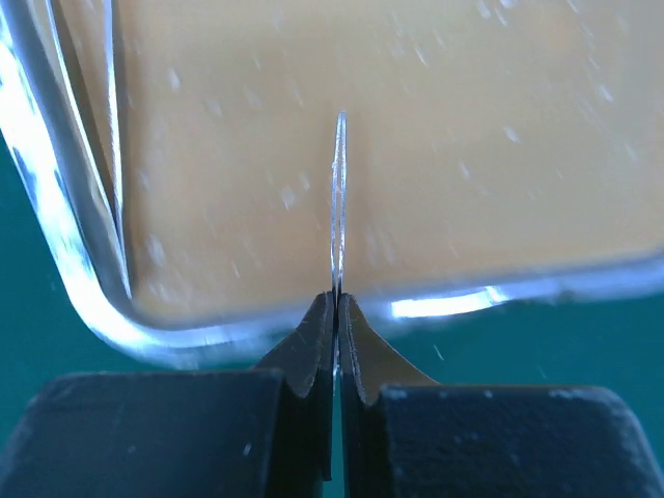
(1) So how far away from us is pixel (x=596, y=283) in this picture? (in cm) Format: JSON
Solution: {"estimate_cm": 17.0}
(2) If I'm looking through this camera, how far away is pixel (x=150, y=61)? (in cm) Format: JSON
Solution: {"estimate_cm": 13.1}
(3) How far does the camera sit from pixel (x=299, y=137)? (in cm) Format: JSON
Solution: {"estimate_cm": 14.3}
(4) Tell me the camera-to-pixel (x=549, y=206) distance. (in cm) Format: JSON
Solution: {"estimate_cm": 15.7}
